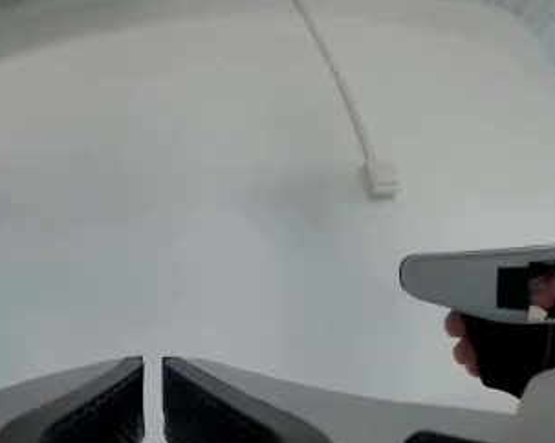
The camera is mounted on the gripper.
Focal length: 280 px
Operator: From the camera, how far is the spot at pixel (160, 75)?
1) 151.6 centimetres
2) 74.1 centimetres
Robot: 2
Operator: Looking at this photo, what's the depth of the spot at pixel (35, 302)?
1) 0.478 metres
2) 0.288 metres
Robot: 1
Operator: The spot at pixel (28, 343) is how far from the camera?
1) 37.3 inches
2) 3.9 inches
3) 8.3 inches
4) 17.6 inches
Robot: 4
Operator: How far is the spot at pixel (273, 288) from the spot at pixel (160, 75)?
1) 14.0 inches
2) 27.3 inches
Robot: 2
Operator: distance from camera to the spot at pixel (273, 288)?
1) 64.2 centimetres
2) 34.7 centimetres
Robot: 1
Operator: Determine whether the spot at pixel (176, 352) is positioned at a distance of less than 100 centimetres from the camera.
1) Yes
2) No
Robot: 1
